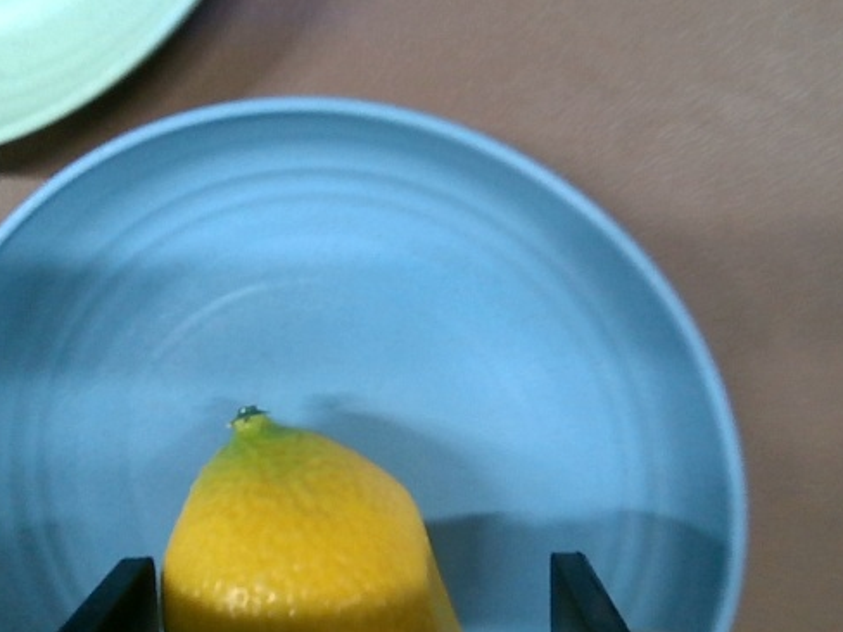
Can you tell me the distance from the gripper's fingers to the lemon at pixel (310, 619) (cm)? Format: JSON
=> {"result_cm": 4.7}
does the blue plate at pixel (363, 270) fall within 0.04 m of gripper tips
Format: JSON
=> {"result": false}
